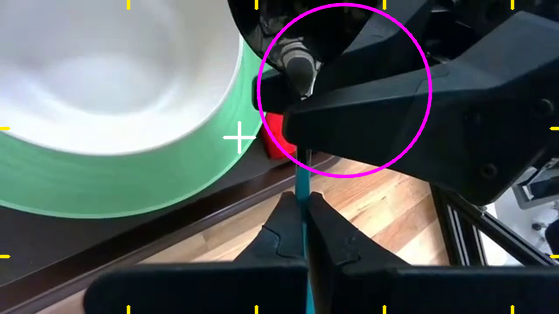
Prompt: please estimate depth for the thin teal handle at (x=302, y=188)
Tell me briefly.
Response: Its depth is about 10.1 cm.

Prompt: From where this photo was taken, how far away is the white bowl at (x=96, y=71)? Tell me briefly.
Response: Roughly 21.5 cm.

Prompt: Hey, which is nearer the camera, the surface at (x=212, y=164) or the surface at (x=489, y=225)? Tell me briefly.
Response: The surface at (x=212, y=164) is closest.

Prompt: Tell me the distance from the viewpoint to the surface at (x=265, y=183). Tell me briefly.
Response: 27.8 cm from the camera.

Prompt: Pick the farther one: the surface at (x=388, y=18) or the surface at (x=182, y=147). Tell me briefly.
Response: That's the surface at (x=182, y=147).

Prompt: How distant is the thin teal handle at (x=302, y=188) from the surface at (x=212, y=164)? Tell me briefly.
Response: Estimated: 14.6 cm.

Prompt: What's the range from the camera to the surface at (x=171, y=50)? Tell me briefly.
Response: 23.4 cm or so.

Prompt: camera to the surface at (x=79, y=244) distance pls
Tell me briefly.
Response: The surface at (x=79, y=244) sits about 20.9 cm away.

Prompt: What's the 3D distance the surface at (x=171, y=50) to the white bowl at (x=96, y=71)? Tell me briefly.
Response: 5.9 cm

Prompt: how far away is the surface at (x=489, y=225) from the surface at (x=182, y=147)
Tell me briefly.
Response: Close to 42.6 cm.

